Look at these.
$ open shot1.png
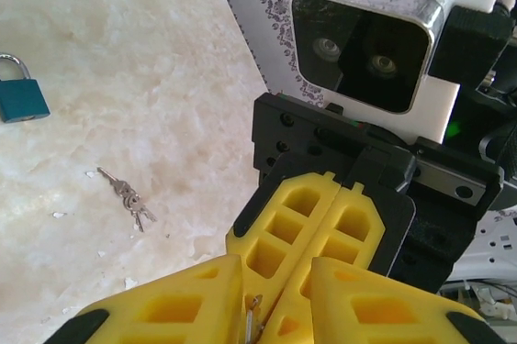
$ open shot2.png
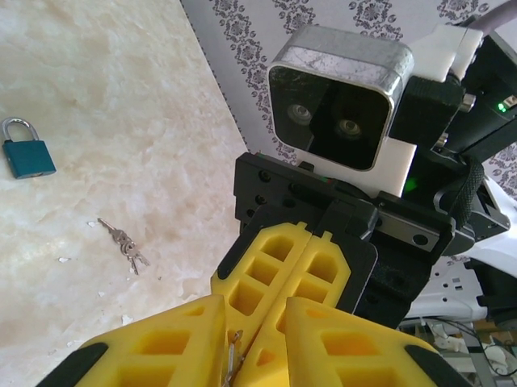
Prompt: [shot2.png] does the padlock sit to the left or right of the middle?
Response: Left.

